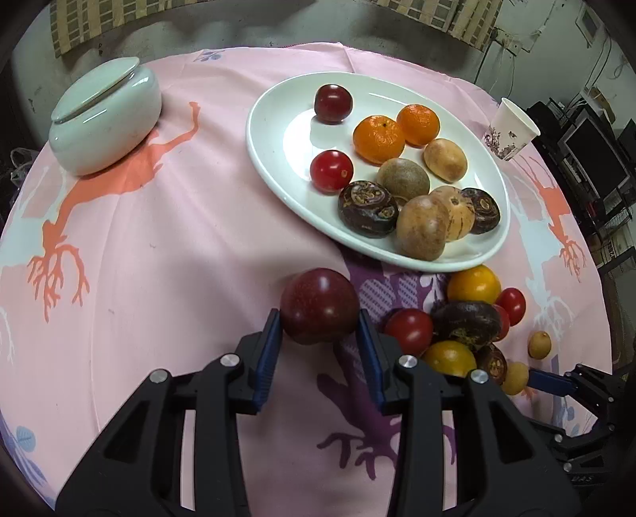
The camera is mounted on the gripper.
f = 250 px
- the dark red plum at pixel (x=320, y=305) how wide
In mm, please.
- roughly 38 millimeters
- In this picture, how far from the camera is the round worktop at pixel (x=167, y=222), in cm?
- About 14.7 centimeters.
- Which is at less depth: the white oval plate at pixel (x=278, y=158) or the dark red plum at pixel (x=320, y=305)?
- The dark red plum is nearer the lens.
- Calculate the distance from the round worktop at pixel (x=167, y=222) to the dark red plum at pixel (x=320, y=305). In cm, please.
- My estimate is 12.3 centimeters.
